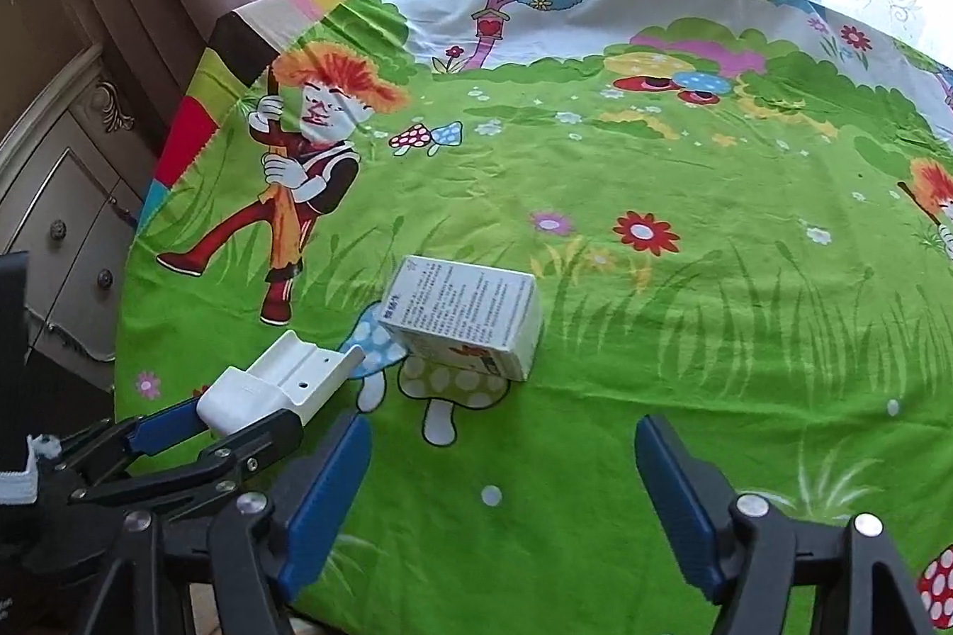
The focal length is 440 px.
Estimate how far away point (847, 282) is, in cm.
21.7
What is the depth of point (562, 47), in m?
0.388
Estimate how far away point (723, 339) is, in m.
0.212
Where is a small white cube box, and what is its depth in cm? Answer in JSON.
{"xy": [471, 317], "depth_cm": 19.2}
